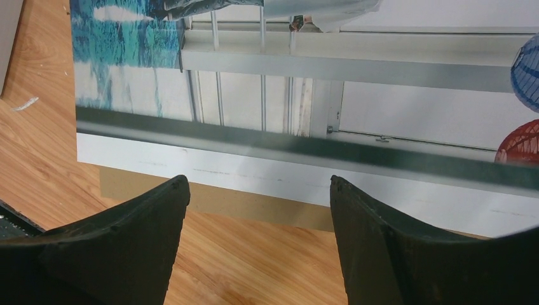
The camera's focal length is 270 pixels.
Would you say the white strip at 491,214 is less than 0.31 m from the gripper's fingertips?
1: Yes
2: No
1
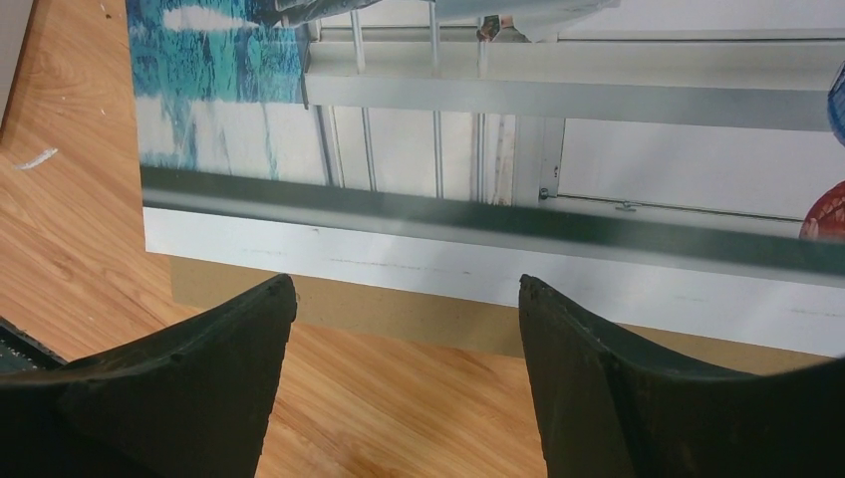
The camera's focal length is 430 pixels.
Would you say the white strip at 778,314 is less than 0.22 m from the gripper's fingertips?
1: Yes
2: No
1
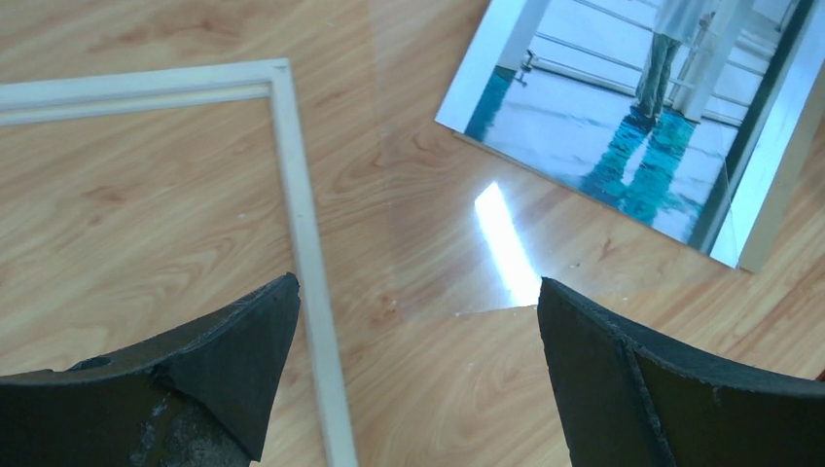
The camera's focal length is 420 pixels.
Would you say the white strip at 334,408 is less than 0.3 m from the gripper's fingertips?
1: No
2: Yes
2
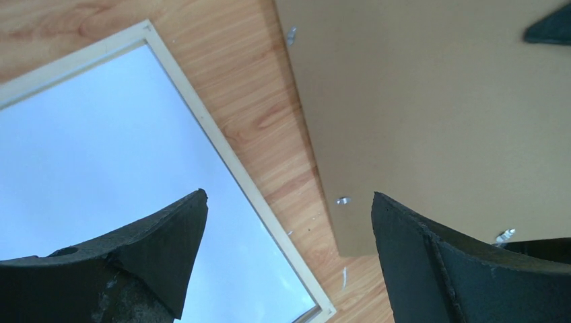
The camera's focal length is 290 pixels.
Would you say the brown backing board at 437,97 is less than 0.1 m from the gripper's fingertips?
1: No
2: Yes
1
